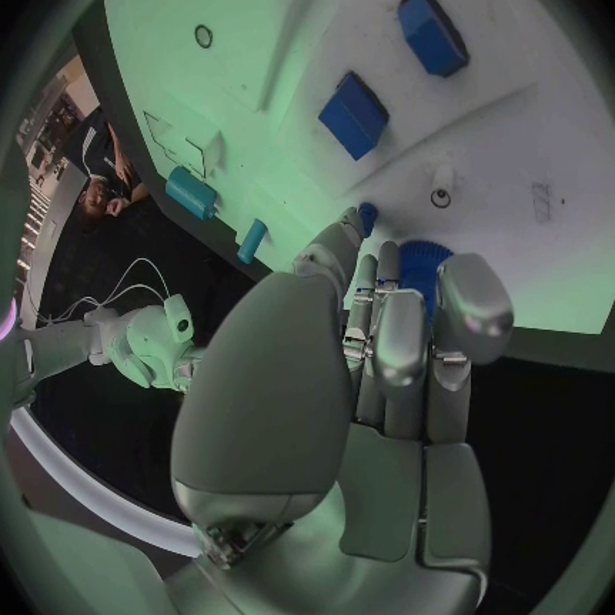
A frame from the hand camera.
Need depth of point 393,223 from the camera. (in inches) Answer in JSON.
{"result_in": 4.6}
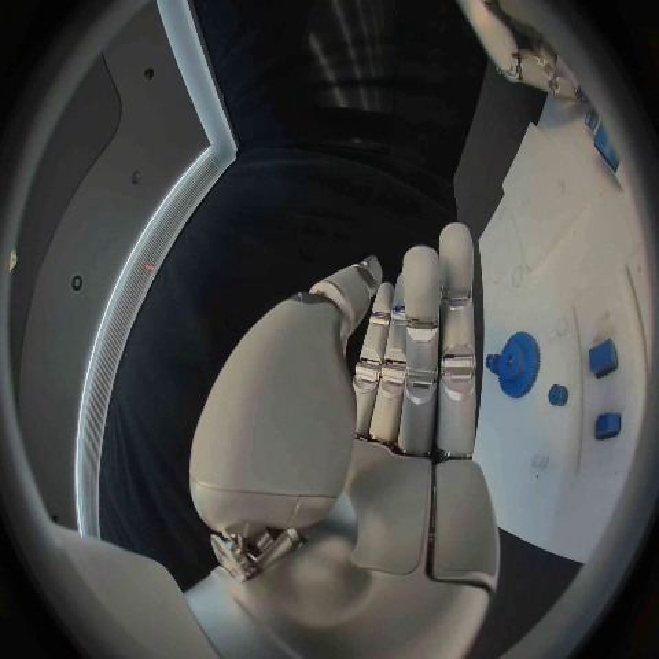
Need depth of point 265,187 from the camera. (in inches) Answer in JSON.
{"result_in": 36.4}
